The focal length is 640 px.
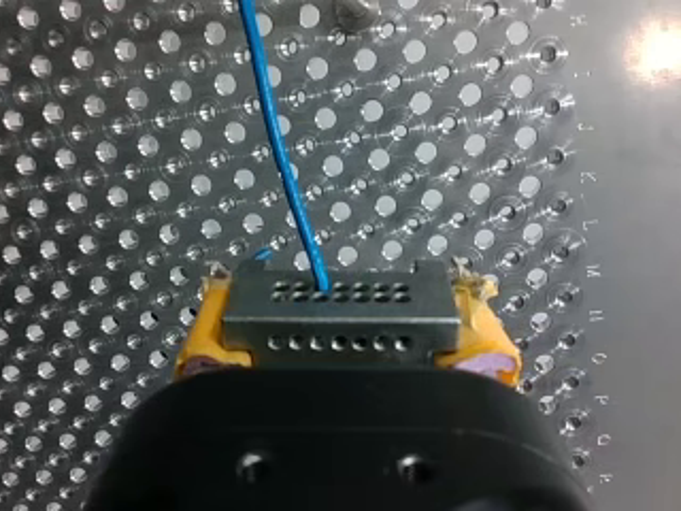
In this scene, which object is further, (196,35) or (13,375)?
(13,375)

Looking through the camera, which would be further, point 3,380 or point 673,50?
point 3,380

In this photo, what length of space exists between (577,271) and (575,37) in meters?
0.095

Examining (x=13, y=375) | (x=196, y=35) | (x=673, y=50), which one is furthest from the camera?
(x=13, y=375)

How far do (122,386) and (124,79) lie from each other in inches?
5.86

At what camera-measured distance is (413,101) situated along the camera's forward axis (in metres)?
0.264

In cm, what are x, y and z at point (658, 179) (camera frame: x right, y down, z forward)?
(12.9, -3.1, 26.0)

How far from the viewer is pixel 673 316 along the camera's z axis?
27.4 centimetres

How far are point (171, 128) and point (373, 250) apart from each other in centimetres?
10.4

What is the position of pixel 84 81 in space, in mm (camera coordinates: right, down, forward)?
(-112, -76, 281)

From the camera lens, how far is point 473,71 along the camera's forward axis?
0.848 ft

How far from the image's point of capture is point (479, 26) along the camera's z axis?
254 millimetres

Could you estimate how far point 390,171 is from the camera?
0.274 m

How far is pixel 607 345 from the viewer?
28.2 centimetres

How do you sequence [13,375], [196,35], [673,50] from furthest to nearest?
[13,375] > [196,35] > [673,50]

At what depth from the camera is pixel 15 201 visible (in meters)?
0.301

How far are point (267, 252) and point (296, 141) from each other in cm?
5.2

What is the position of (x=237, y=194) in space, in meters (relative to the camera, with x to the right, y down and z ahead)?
(-0.046, -0.027, 0.286)

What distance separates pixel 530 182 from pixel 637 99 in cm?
5.0

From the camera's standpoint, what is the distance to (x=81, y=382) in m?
0.322

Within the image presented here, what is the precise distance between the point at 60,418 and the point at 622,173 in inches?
11.55

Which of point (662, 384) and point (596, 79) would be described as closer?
point (596, 79)

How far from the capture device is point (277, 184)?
0.282 meters
